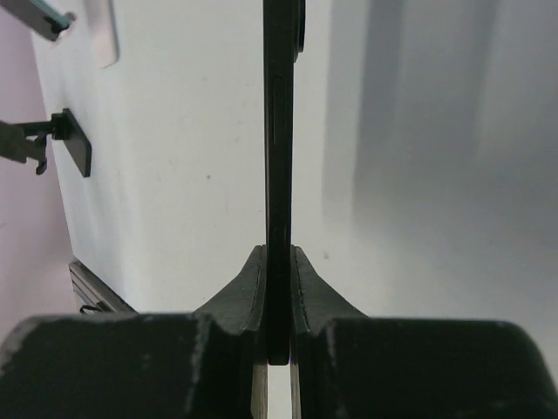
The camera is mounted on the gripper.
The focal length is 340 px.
Question: What's farther from the viewpoint: the point at <175, 128> or the point at <49, 213>?
Answer: the point at <49, 213>

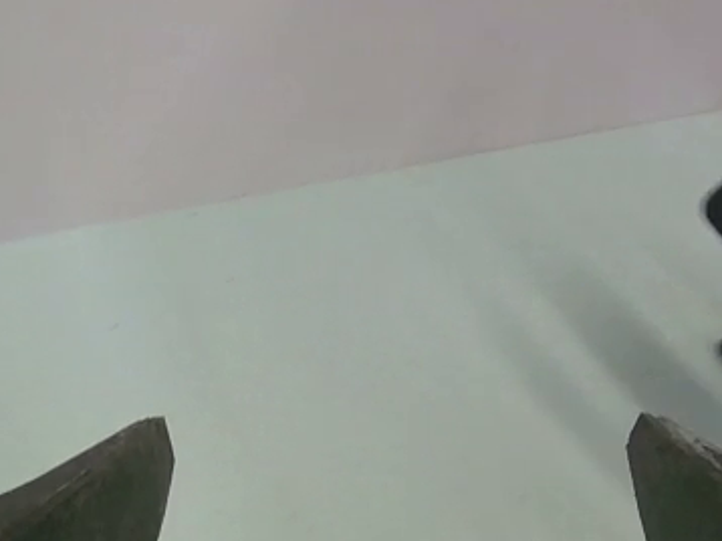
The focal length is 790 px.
Question: What's farther from the viewpoint: the point at <670, 503> or the point at <416, 33>?
Answer: the point at <416, 33>

